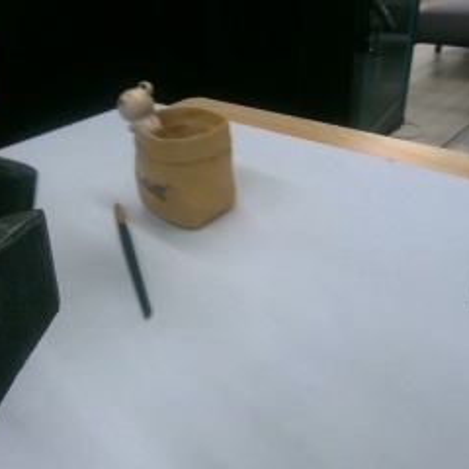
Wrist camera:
width of the pouch at pixel 184,169 = 3.0 in
